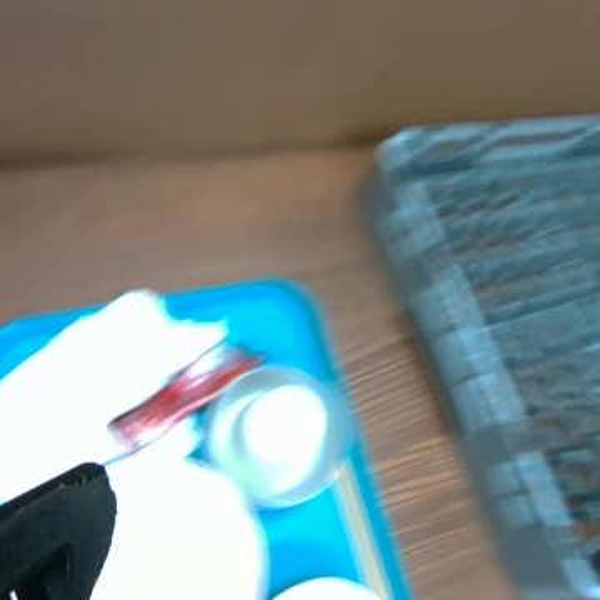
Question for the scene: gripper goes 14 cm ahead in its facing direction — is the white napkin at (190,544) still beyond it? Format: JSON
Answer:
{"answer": true}
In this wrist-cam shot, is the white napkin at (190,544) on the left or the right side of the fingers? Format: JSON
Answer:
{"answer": "left"}
